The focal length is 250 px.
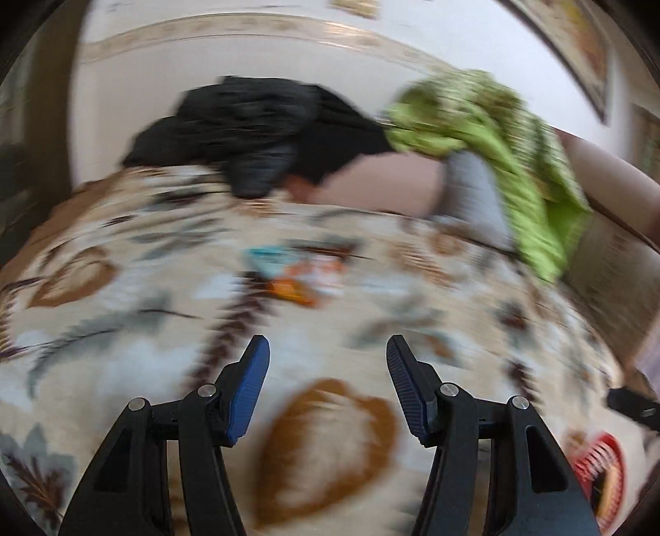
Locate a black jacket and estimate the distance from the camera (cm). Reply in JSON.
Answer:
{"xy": [256, 128], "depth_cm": 50.3}

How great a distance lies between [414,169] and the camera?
26.23 inches

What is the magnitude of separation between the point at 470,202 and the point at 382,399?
597mm

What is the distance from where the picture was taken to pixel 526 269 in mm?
549

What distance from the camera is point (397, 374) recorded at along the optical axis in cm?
9.8

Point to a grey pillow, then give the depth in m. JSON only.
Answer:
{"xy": [470, 186], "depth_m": 0.607}

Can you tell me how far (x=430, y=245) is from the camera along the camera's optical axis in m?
0.540

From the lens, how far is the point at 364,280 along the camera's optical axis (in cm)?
37.2

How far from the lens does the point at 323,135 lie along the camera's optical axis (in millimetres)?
589

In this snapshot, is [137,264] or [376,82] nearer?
[137,264]

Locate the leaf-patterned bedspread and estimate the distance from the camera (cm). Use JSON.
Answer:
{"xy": [165, 338], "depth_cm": 21.0}

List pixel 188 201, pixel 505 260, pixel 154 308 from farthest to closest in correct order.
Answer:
pixel 505 260, pixel 188 201, pixel 154 308

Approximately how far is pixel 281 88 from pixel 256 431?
0.697m

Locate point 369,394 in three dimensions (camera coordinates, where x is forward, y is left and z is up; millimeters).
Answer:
(224, -39, -116)

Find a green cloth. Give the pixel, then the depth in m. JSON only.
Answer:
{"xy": [491, 136], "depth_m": 0.602}

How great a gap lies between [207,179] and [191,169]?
6.0 centimetres

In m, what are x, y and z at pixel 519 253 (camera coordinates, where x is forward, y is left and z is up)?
(0.585, -0.559, 0.062)

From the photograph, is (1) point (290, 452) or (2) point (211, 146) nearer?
(1) point (290, 452)

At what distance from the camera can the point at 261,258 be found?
12.84 inches

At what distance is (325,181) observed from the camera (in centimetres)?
61.9

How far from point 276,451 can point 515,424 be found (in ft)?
0.562
